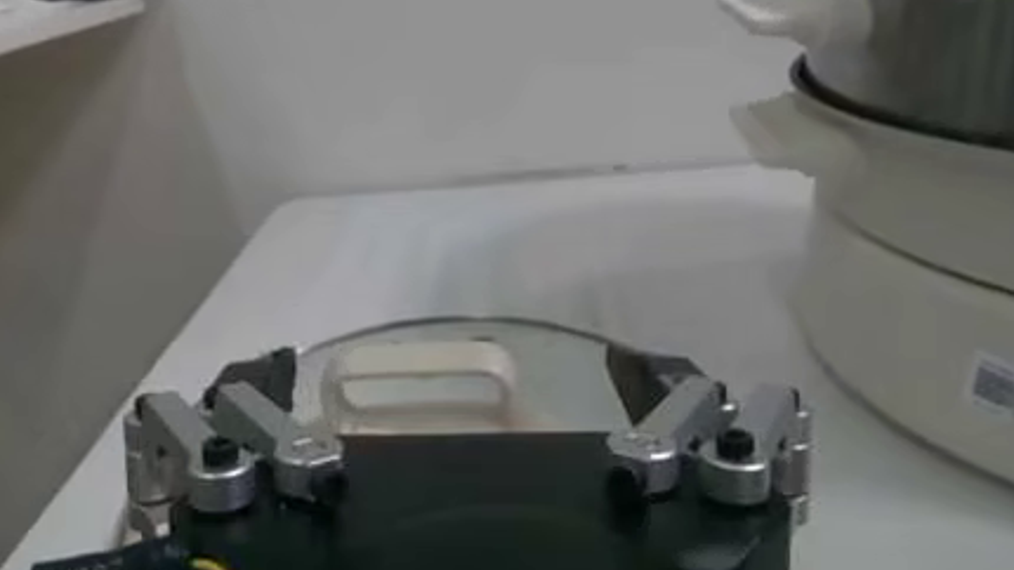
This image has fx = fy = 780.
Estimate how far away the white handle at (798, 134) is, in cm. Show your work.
Real size ≈ 2.7 cm
Edges: (777, 165), (811, 117)
Size in pixels = √((811 - 777)² + (165 - 117)²) = 59 px
Depth = focal length · real size / size in pixels = 780 · 2.7 / 59 = 35.7 cm
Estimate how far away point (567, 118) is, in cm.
70.0
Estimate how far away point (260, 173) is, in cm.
75.4
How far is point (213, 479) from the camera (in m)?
0.16
